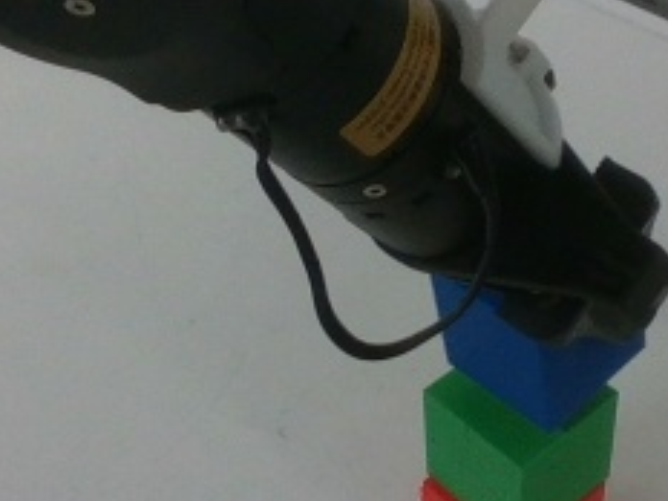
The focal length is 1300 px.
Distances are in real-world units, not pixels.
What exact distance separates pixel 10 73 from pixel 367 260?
10.26 inches

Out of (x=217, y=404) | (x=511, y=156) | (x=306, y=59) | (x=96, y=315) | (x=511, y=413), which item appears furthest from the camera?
(x=96, y=315)

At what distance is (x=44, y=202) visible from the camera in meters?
0.692

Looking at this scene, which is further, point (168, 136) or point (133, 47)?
point (168, 136)

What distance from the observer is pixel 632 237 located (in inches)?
14.08

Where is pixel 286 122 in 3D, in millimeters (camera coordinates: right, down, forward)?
(-11, -29, 295)

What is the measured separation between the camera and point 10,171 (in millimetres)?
710

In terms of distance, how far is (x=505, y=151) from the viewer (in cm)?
34.0

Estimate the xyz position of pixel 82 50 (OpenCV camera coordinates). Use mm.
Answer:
(-49, -39, 258)

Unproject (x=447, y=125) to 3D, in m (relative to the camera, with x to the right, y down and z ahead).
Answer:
(0.028, -0.031, 0.317)

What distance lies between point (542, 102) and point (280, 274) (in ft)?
1.025

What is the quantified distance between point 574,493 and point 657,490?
0.287 ft

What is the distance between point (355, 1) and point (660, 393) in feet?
1.152

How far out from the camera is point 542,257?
0.359 metres

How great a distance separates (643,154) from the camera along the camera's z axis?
69.2 centimetres

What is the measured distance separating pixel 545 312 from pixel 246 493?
213mm

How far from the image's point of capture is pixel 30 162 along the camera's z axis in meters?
0.715

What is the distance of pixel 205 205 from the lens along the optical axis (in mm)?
683

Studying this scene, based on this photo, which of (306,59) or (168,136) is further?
(168,136)

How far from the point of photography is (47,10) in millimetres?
249

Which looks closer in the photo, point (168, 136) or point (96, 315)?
point (96, 315)

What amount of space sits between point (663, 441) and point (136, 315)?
0.254 m

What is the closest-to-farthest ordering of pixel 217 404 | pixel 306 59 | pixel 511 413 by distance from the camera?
pixel 306 59
pixel 511 413
pixel 217 404
